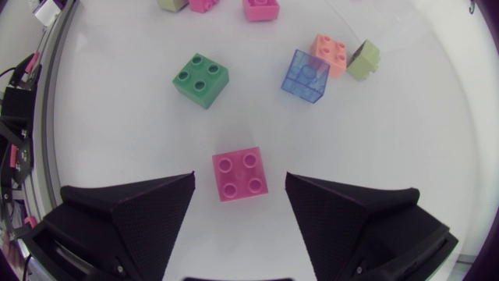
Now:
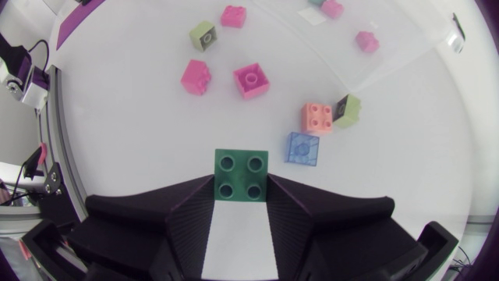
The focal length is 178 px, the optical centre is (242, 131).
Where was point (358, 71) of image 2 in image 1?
[376, 39]
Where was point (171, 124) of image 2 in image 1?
[162, 33]
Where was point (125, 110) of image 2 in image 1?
[124, 23]
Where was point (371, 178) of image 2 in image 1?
[387, 151]
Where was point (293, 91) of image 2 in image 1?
[304, 29]
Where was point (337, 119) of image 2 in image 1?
[352, 63]
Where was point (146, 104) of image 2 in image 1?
[146, 18]
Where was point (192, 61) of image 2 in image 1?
out of view
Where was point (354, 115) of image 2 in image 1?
[372, 62]
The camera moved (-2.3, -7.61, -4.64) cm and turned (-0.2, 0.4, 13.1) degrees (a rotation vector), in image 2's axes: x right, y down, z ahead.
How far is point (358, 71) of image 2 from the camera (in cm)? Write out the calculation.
In image 1: (376, 39)
Lens distortion: too large to triangulate
Depth by eye ≈ 21.6 cm
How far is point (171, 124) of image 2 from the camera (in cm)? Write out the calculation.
In image 1: (162, 33)
Lens distortion: too large to triangulate
Depth by eye ≈ 20.4 cm
